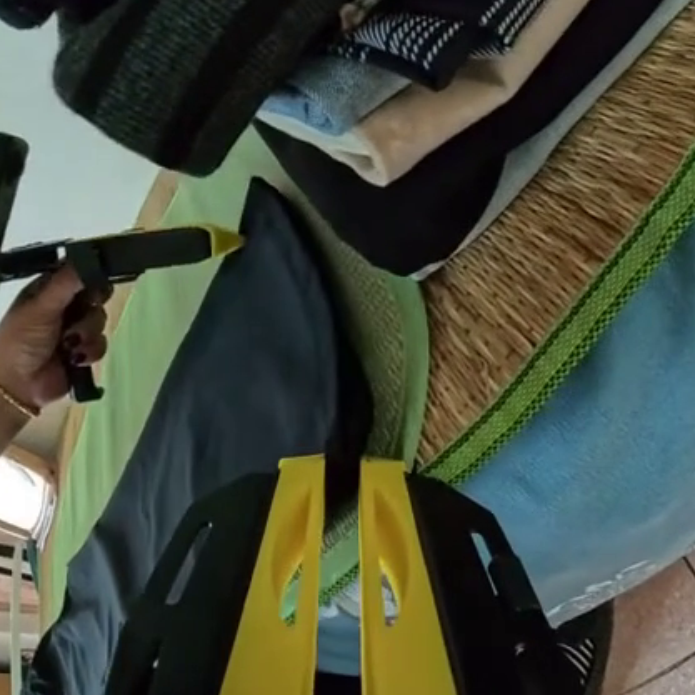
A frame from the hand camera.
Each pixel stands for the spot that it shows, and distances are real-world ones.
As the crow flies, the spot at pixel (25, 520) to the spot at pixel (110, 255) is 146.5 cm.
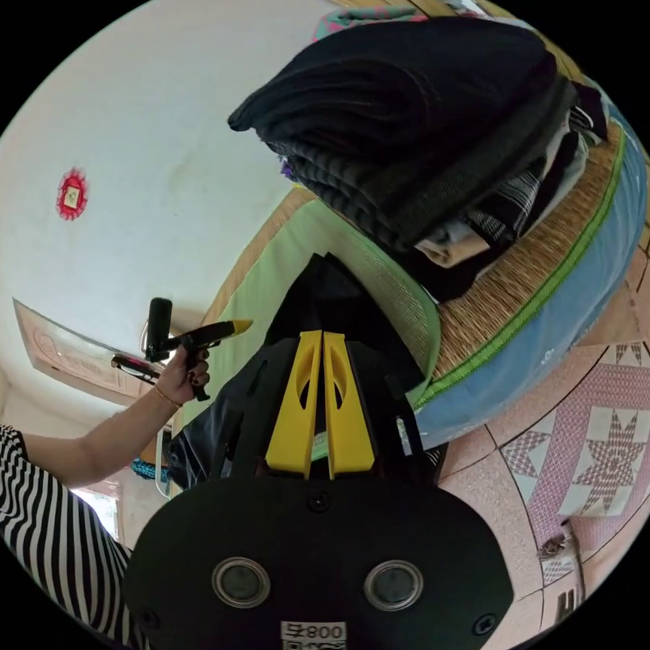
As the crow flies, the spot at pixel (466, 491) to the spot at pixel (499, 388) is 56.4 cm.
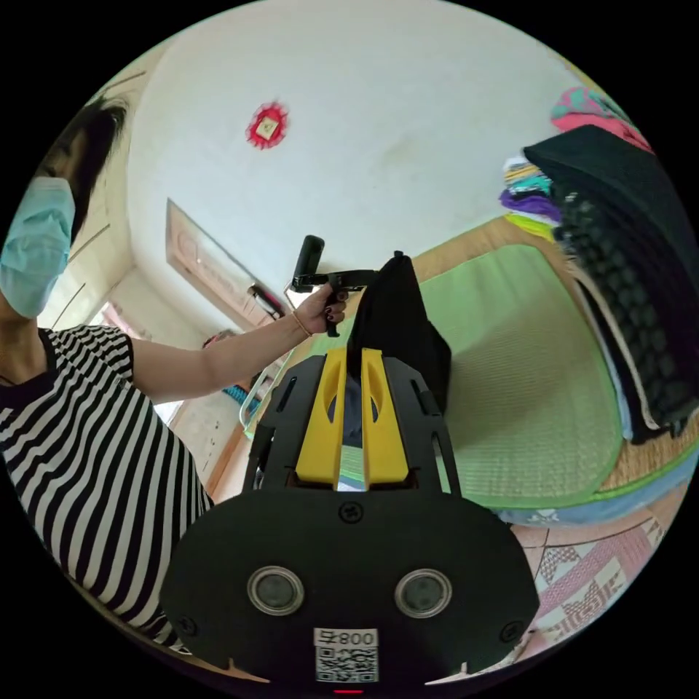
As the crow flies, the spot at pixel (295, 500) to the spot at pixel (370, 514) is 2.1 cm.
